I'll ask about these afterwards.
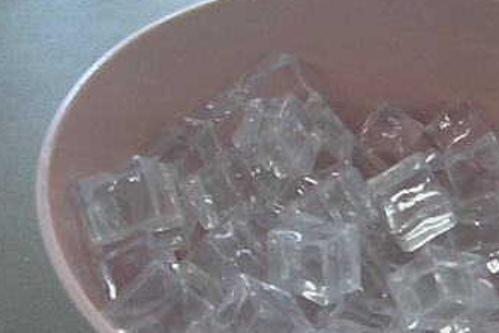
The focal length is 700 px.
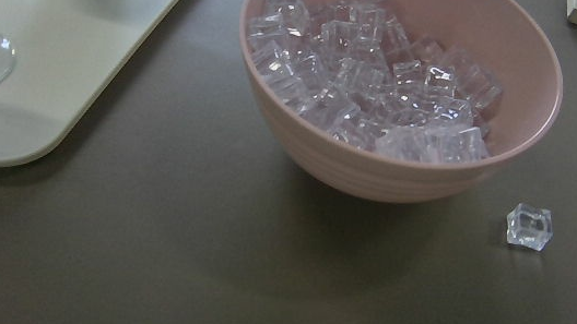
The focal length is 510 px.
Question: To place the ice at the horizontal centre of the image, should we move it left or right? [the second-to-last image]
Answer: Left

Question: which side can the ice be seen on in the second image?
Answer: Right

